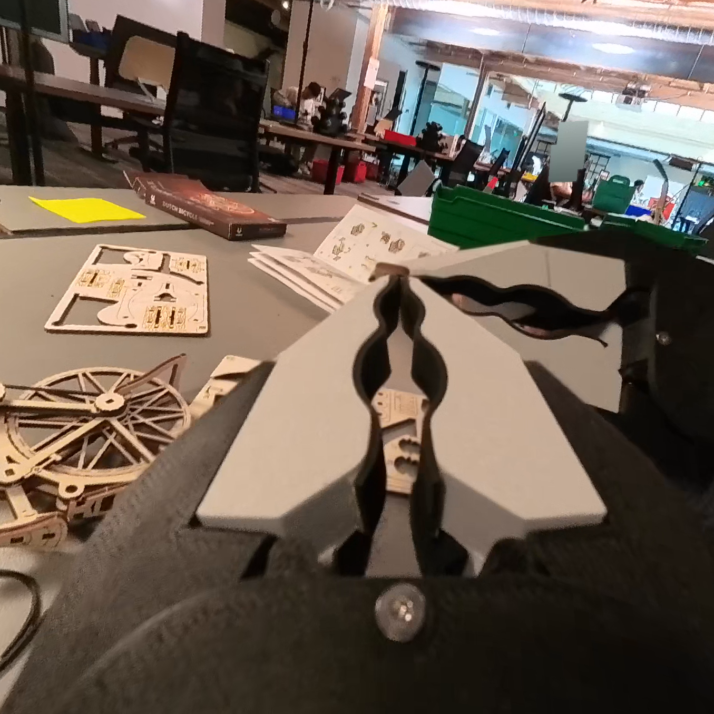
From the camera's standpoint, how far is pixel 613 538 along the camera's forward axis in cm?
6.0

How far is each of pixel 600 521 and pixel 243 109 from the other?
2.441 metres

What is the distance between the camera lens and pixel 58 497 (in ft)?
0.566

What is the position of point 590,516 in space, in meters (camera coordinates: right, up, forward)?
(0.036, -0.024, 0.063)

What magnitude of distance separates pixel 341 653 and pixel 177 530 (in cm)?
3.1

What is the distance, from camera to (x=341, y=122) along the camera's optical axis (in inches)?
136.22

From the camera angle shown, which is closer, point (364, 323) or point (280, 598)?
point (280, 598)

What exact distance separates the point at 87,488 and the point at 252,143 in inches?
94.61

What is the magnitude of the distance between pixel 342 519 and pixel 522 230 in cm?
58.2

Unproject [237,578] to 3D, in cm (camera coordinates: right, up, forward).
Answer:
(-1.5, -2.9, 6.2)

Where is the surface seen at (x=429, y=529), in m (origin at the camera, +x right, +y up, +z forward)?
(0.034, -0.077, 0.196)

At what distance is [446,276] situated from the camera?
0.153 metres

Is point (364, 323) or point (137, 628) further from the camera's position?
point (364, 323)

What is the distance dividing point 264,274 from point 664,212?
5394mm

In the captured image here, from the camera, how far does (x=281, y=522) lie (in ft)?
0.222

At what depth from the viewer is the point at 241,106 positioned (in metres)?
2.054

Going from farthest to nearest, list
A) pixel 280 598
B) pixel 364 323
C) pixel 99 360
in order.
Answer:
pixel 99 360
pixel 364 323
pixel 280 598

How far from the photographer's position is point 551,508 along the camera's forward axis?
0.065 metres

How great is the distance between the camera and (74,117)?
6.603ft

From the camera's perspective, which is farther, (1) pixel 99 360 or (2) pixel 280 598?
(1) pixel 99 360

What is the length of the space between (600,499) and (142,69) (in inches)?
116.46

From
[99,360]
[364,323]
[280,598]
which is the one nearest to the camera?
[280,598]

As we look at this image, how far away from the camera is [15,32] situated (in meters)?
3.781
